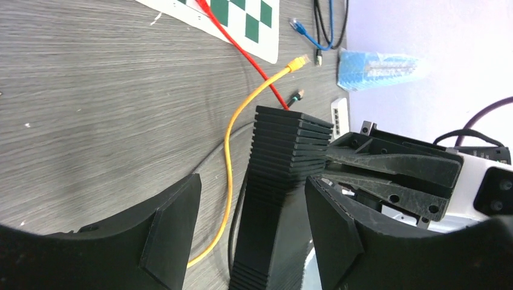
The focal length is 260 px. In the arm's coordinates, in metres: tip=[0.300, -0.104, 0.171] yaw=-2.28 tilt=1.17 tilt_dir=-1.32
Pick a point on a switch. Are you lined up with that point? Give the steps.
Switch: pixel (284, 157)
Spot straight below the gripper: (251, 177)
Gap right in the image ≈ 0.001 m
Gap up in the image ≈ 0.013 m
Image right, in the arm's axes = (cos(yaw), sin(yaw)) = (cos(-2.28), sin(-2.28)) = (-0.651, -0.759)
Image up, in the arm's axes = (-sin(yaw), cos(yaw)) = (0.759, -0.651)
Move = gap right × image right + gap up × image up = 0.001 × (-0.651, -0.759) + 0.013 × (0.759, -0.651) = (0.009, -0.009) m
Target = tip + move = (0.300, -0.104) + (0.009, -0.009) = (0.309, -0.113) m
Length of the move = √(0.009² + (-0.009)²) = 0.013 m
Lined up (within 0.02 m)? 0.013 < 0.02, so yes
